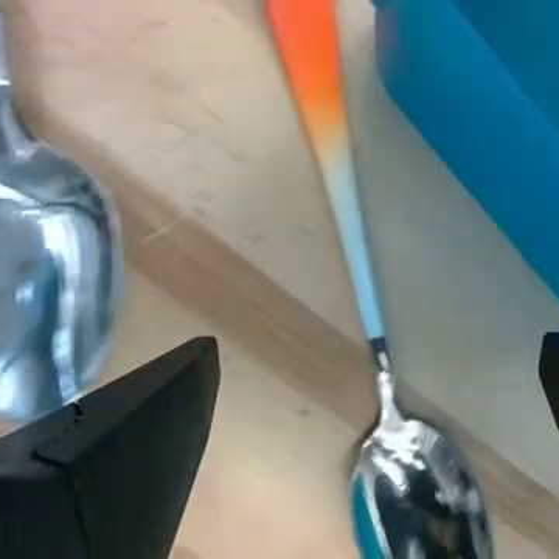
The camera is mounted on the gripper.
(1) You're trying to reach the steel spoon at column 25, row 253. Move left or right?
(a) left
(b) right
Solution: a
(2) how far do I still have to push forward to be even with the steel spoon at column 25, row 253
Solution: 0.8 cm
